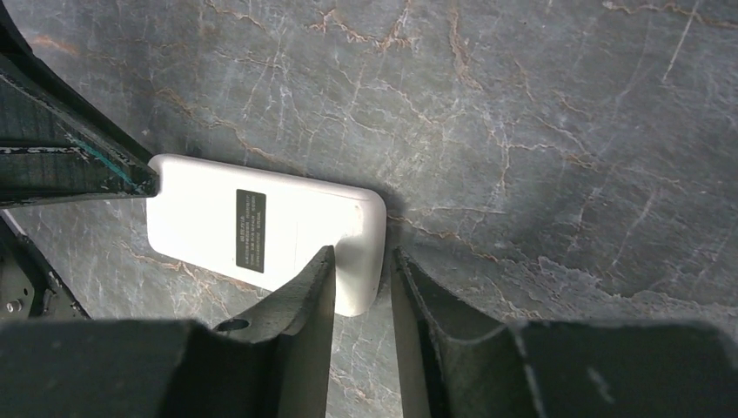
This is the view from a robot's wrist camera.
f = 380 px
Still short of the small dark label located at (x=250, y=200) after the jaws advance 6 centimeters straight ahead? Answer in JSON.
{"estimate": false}
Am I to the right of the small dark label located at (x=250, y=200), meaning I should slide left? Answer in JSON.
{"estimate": true}
